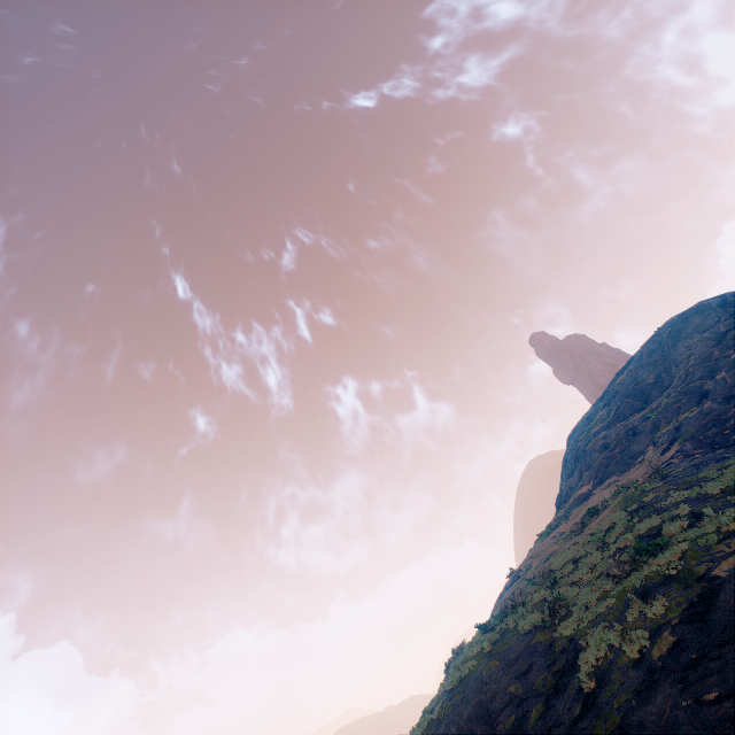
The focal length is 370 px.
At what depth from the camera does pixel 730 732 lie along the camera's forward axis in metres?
6.64

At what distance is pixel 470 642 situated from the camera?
17281 mm

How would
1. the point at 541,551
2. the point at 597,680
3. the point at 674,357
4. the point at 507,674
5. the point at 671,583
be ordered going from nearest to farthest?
1. the point at 597,680
2. the point at 671,583
3. the point at 507,674
4. the point at 541,551
5. the point at 674,357

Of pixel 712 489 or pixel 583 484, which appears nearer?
pixel 712 489

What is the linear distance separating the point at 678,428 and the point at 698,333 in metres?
15.8

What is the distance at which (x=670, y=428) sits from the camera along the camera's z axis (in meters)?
28.1

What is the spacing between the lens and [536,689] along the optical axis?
11188mm

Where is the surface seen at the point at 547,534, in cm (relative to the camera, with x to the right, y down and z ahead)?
(1505, 1399, 3077)

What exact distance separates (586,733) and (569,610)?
5386 millimetres

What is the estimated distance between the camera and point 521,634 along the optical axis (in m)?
14.1

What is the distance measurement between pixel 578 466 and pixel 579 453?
331cm

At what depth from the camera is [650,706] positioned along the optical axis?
25.9ft

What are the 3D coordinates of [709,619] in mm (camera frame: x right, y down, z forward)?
(8011, 5911, 8617)

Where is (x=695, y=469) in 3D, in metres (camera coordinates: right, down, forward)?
(17.31, 5.37, 19.41)

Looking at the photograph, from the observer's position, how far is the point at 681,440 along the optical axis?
25.5m

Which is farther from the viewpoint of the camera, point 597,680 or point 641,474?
point 641,474

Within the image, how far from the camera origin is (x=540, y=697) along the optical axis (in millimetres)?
10844

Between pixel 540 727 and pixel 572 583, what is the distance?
6.62 meters

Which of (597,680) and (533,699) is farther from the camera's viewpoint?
(533,699)

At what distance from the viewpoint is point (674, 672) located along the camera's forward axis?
26.6 feet

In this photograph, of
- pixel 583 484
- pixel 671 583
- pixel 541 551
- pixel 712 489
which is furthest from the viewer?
pixel 583 484

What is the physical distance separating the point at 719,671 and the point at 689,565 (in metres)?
3.75

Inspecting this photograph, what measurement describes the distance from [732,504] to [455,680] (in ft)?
39.7
